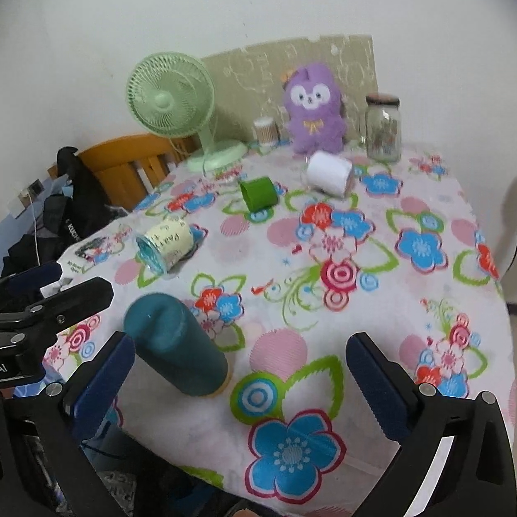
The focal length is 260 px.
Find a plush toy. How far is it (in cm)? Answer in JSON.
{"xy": [311, 98], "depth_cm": 46.3}
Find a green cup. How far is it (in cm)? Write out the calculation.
Location: (258, 192)
Endpoints: (254, 179), (264, 208)
Span in pixels = sqrt((264 - 254)**2 + (208 - 179)**2) = 31 px
Physical span ~ 5.0 cm
Distance from the camera = focal length * physical span / span in pixels = 260 * 5.0 / 31 = 41.9 cm
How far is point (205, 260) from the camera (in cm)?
37.3
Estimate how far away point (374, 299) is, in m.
0.25
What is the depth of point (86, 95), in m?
0.69
